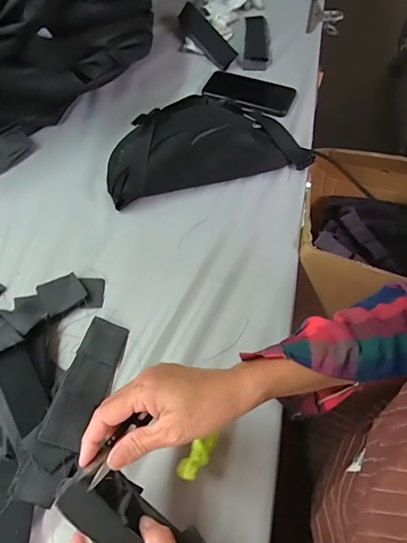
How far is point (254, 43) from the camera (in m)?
0.772
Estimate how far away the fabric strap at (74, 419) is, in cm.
42.5
